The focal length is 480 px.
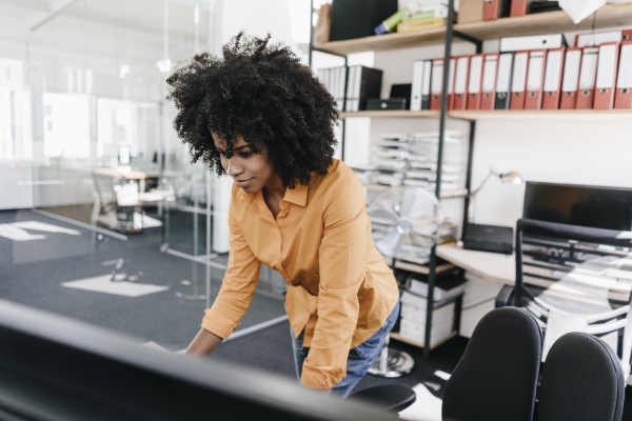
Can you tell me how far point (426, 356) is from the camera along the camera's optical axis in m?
2.82

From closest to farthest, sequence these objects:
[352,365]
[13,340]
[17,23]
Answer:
1. [13,340]
2. [352,365]
3. [17,23]

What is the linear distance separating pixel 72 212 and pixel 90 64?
72cm

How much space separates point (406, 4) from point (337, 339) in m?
2.58

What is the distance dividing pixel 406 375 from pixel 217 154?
1859mm

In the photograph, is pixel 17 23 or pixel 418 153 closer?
pixel 17 23

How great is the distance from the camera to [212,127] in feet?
3.65

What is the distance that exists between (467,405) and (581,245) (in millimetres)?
1123

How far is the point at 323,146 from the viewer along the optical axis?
1.25 meters

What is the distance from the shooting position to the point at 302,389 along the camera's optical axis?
24cm

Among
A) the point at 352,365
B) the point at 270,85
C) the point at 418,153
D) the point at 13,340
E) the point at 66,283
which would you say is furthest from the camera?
the point at 418,153

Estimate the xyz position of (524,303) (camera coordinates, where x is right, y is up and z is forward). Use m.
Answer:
(0.88, -0.40, 2.02)

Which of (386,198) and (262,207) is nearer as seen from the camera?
(262,207)

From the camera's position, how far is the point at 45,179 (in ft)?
7.13

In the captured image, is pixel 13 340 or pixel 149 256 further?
pixel 149 256

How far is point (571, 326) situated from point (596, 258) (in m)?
0.31

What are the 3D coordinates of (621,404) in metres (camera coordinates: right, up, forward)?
(0.46, -0.29, 0.71)

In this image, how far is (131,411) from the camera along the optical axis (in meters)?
0.26

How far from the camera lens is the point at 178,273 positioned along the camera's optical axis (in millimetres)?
3168

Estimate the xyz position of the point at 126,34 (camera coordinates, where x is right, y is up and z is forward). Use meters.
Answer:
(-1.00, 0.93, 2.52)

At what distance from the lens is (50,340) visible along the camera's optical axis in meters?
0.28

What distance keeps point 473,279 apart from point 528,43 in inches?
56.0

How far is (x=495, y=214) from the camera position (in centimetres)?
287
